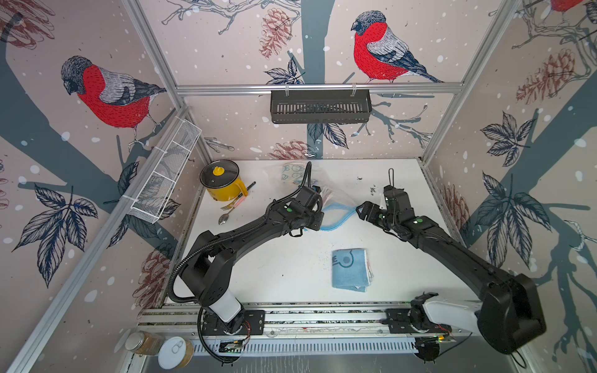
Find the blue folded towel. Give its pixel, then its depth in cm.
(352, 270), 84.1 cm
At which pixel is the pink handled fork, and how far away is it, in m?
(226, 213), 1.013 m
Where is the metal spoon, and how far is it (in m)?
(223, 218), 1.009 m
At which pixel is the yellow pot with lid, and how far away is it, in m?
(222, 181), 0.983 m
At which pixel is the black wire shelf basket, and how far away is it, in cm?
(289, 106), 95.6 cm
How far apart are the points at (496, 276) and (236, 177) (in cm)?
90.1
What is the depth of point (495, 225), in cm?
78.6
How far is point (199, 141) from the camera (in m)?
1.140
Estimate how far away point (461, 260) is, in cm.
48.6
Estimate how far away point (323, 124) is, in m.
1.122
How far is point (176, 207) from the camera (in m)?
0.983
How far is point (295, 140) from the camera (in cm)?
118.6
